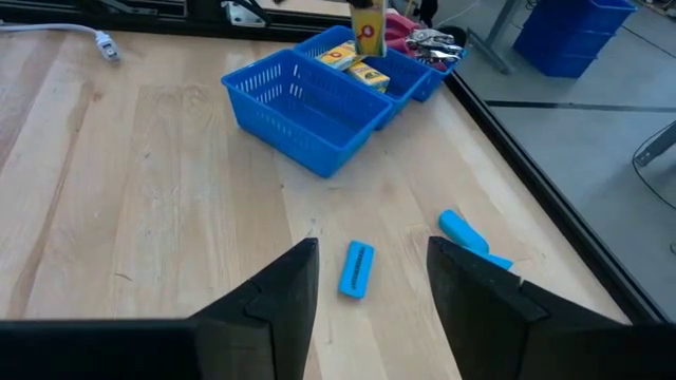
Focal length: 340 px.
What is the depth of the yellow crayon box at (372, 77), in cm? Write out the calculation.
Physical size ≈ 5.2 cm
Opposite edges: (351, 66), (387, 85)
Size in the image = √((387 - 351)² + (85 - 66)²) = 41 px
Depth = focal length · physical size / size in the image = 340 · 5.2 / 41 = 43.1 cm
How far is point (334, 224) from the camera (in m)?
0.326
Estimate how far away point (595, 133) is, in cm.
236.3
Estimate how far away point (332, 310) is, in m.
0.269
